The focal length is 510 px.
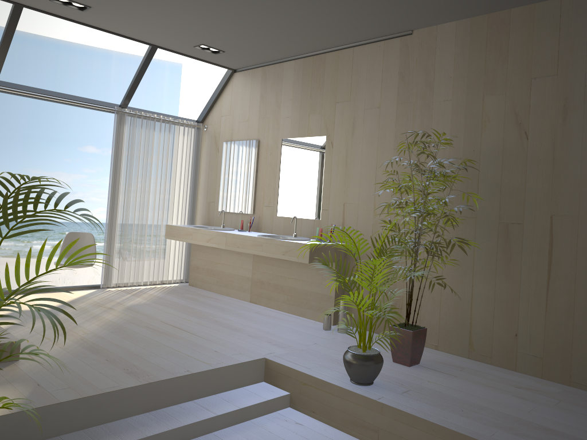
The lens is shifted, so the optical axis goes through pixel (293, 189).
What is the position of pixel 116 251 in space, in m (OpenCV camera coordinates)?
(-2.06, 0.72, 5.90)

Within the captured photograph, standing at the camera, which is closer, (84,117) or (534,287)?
(534,287)

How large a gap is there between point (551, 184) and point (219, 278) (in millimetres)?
3806

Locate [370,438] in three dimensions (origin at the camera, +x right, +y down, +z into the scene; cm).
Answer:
(45, 146, 298)

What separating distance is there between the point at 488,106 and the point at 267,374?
2.66 metres

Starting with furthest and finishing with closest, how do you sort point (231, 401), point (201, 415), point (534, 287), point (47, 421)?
point (534, 287), point (231, 401), point (201, 415), point (47, 421)

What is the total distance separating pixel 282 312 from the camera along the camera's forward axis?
206 inches

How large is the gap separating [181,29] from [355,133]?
199cm

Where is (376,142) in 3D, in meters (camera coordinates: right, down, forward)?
(0.78, -0.44, 4.76)

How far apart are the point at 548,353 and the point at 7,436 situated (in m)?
3.38

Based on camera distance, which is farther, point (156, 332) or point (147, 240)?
point (147, 240)

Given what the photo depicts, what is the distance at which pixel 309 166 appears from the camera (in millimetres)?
5344

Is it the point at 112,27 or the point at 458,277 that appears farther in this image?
the point at 112,27

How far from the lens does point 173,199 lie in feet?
20.9

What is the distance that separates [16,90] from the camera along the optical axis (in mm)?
5059

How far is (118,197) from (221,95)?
1824 millimetres

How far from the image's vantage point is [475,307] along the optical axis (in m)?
3.98

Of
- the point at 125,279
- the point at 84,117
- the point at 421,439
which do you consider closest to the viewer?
the point at 421,439

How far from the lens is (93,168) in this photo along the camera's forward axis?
15.4 metres

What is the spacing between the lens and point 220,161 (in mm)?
6421

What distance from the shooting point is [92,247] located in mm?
5381

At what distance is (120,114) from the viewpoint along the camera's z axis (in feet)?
19.2

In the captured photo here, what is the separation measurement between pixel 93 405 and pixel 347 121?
11.0ft
